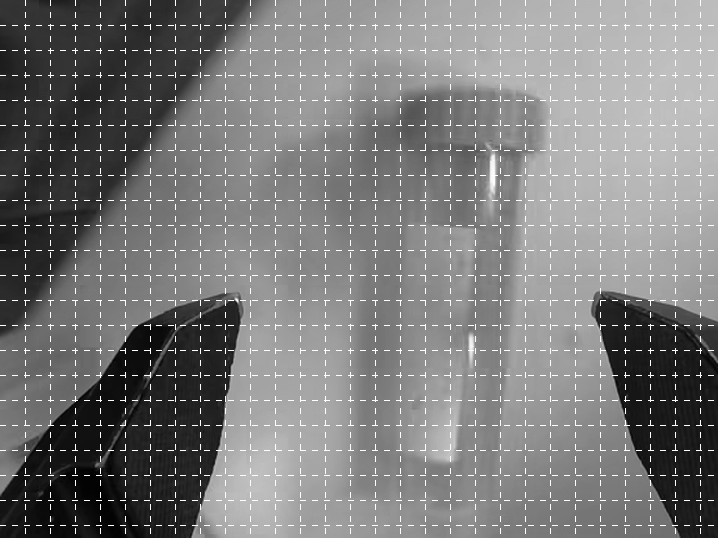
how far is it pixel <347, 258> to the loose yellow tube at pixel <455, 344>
Around 38 millimetres, point to point.
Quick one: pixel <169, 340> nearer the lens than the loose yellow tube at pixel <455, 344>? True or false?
True
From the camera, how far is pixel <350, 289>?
Looks like 141 millimetres.
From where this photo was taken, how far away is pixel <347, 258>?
I'd estimate 140 millimetres.
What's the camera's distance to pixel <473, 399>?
Depth: 125 millimetres.
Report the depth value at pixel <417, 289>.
Roughly 123 millimetres from the viewpoint.
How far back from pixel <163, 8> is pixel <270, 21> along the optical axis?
It's 29 millimetres farther away.
